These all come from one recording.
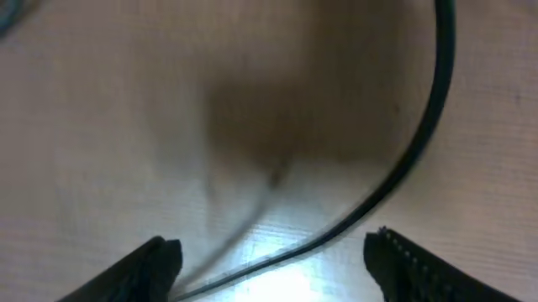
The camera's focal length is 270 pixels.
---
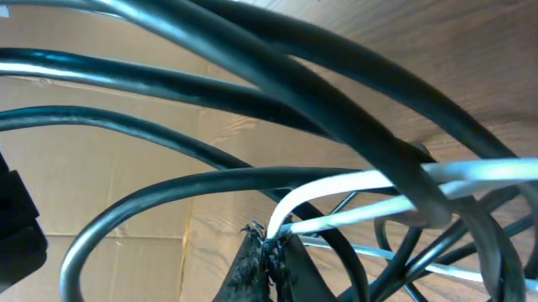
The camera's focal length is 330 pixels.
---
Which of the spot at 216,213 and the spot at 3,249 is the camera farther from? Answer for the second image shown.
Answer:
spot at 216,213
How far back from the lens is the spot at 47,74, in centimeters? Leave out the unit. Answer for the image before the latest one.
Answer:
13.1
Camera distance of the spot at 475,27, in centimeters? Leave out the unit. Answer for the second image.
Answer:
20.6
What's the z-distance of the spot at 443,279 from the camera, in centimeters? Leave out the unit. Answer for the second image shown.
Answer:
20.7
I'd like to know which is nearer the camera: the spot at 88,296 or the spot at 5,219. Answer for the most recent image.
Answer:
spot at 5,219
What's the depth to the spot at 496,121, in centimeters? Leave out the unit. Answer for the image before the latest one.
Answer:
12.6
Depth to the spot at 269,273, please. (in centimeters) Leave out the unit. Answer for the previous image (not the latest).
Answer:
13.7
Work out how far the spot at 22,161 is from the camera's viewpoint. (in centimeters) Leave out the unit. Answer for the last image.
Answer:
77.8
